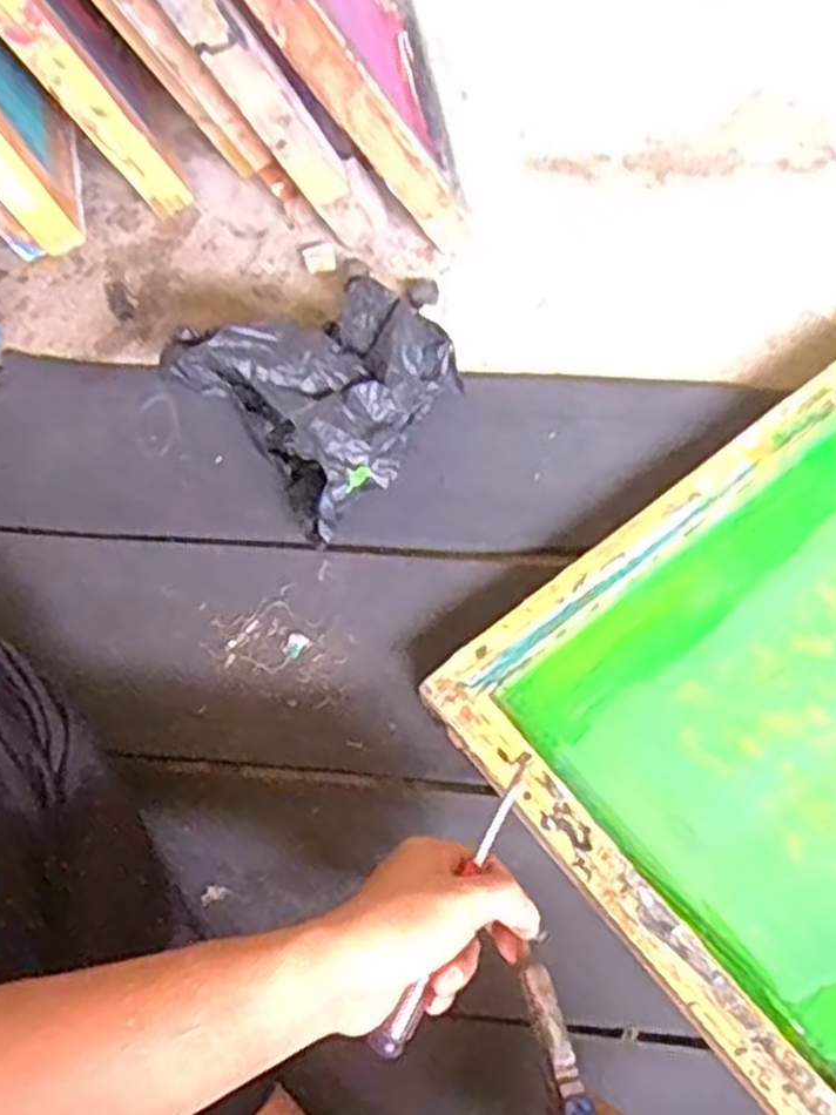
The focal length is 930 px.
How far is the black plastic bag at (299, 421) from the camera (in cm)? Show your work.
Opposite edges: (252, 440), (432, 284)
Real span ≈ 18.8 cm
Apparent span = √((432 - 252)² + (440 - 284)²) = 238 px
Distance = focal length × real span / apparent span = 930 × 18.8 / 238 = 73.5 cm
